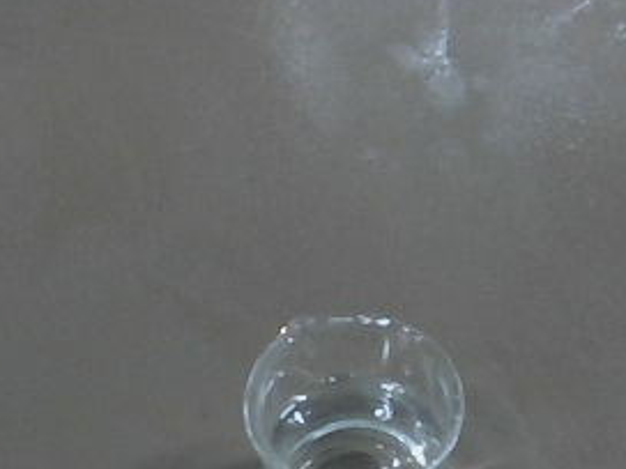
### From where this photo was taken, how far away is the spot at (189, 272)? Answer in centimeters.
34.2 centimeters, roughly.

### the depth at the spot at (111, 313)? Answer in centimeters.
Looks like 33.2 centimeters.

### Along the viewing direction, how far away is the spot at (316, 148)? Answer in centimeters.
Its depth is about 37.6 centimeters.

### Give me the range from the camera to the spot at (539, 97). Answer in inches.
15.3 inches or so.

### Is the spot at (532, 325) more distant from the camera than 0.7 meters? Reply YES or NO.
NO

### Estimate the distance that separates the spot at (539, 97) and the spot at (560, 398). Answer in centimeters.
That's roughly 12.7 centimeters.

